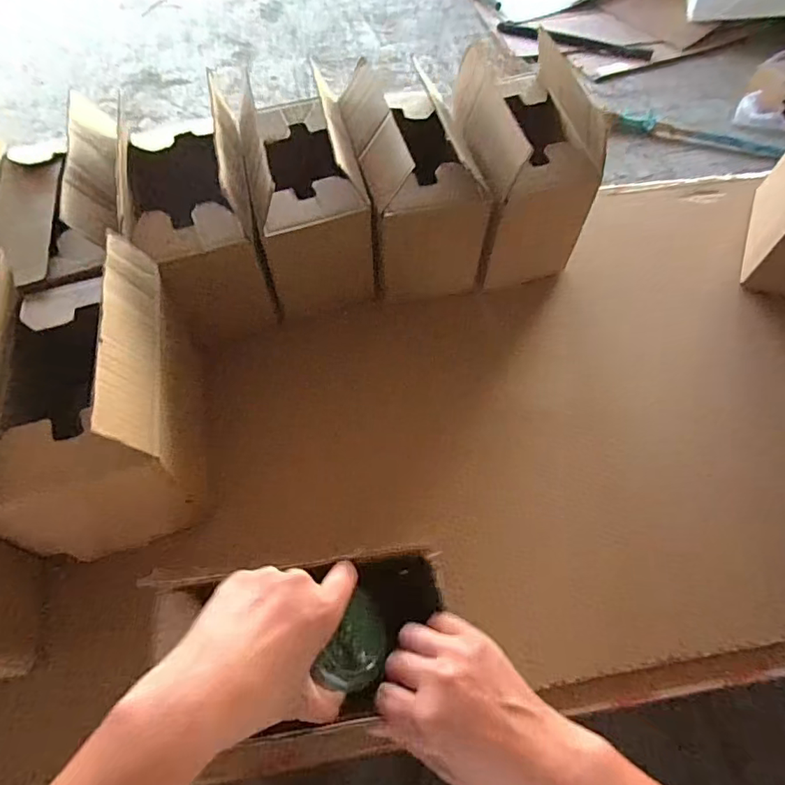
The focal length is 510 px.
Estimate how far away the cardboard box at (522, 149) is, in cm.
68.9
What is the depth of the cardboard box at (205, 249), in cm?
63.1
